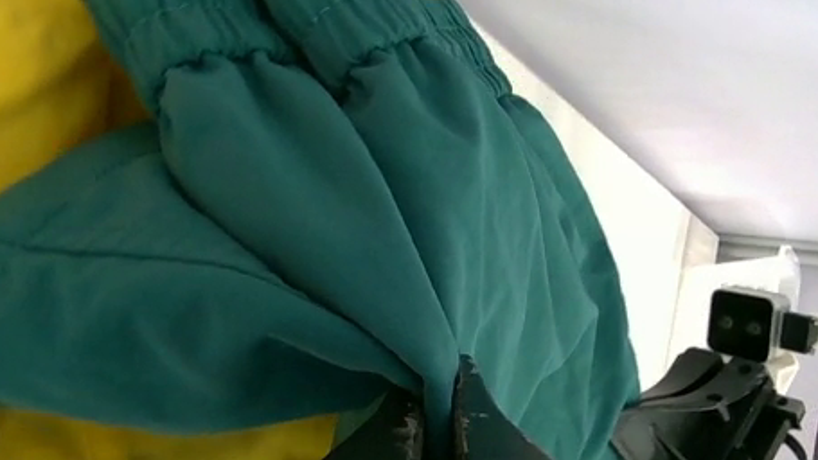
Question: How far to go forward till I'm level with the teal fabric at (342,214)?
Answer: 0.9 cm

Question: Relative to my fingertips, how far to the side is the teal fabric?
Answer: 2.0 cm left

